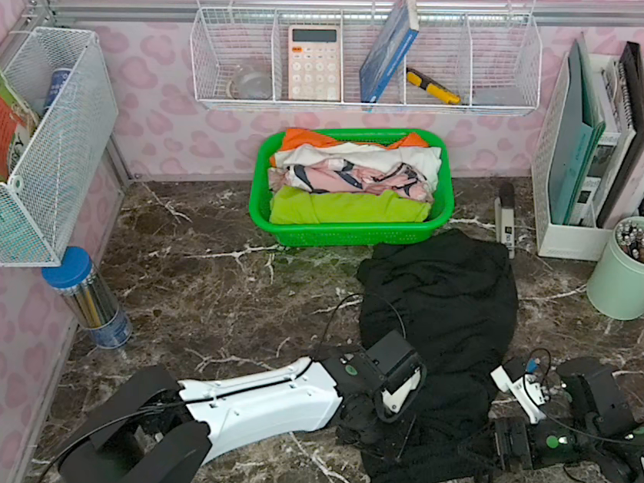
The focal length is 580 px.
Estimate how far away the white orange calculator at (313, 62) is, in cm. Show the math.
Real span ≈ 12.8 cm
Endpoints: (313, 24), (313, 101)
Span in pixels = 101 - 24 = 77 px
Distance = focal length * real span / span in pixels = 580 * 12.8 / 77 = 96.4 cm
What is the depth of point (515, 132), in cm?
119.2
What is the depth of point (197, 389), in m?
0.50
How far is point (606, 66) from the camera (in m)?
1.04
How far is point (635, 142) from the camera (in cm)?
89.5
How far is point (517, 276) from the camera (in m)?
1.07
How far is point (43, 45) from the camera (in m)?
0.92
